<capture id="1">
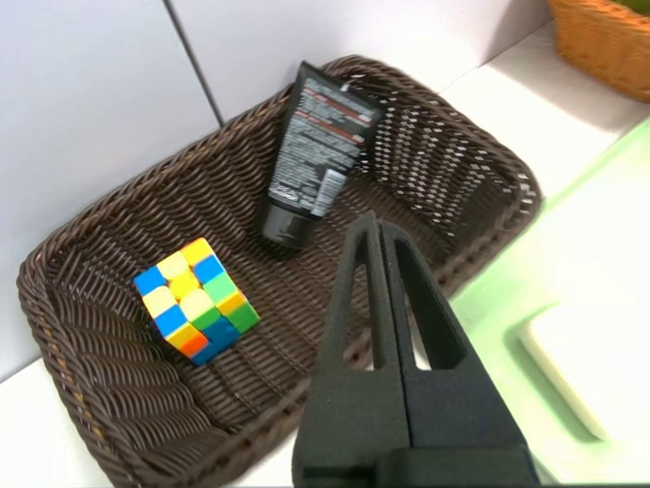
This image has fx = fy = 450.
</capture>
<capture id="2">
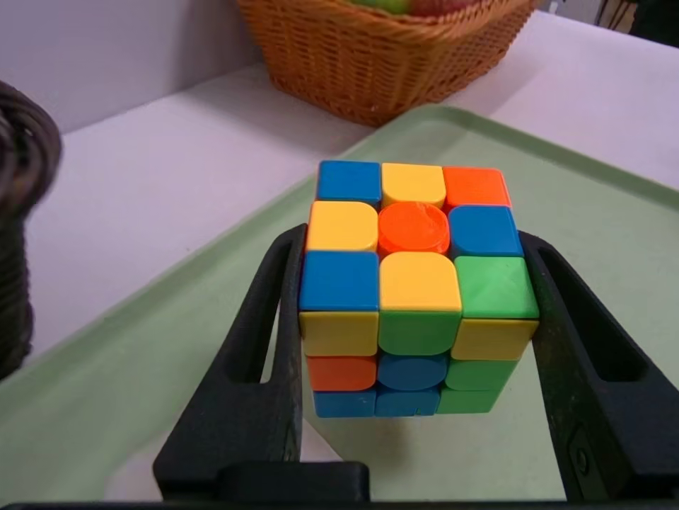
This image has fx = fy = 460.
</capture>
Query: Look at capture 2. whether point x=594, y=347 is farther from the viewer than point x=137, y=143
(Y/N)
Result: N.
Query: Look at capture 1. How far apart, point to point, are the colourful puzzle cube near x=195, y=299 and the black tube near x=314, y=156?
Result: Approximately 0.133 metres.
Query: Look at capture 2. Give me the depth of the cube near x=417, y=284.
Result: Approximately 0.113 metres.
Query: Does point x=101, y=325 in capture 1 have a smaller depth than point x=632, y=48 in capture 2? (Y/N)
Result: Y.
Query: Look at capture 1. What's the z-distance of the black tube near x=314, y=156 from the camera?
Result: Approximately 0.337 metres.
